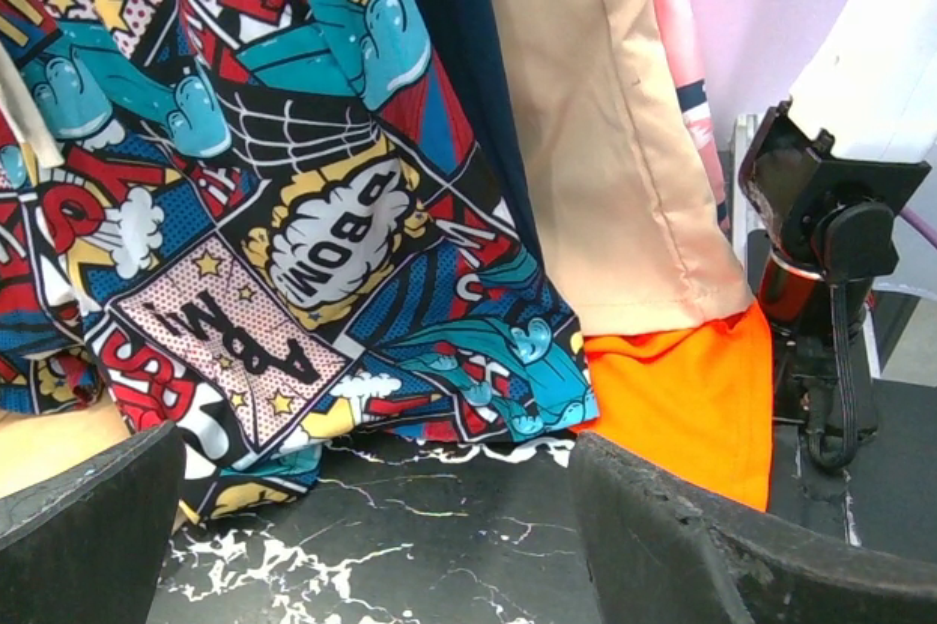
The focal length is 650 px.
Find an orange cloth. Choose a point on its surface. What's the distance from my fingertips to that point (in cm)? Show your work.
Where the fingertips would meet: at (370, 444), depth ≈ 14.9 cm
Orange cloth: at (682, 382), depth ≈ 43.1 cm
Forward = object depth - fingertip depth = 43.1 - 14.9 = 28.2 cm
Right of the fingertips ≈ 20.3 cm
Down from the fingertips ≈ -0.7 cm
Straight-line distance = √(forward² + right² + down²) = √(28.2² + 20.3² + (-0.7)²) = 34.8 cm
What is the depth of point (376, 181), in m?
0.370
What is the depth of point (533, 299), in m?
0.423
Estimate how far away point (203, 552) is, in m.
0.421
